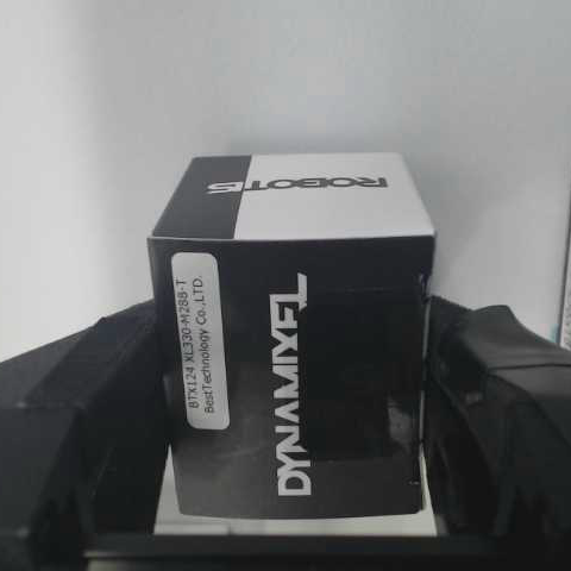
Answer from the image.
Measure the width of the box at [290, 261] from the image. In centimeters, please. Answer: 4.3 centimeters
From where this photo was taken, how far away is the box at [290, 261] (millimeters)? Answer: 117 millimeters
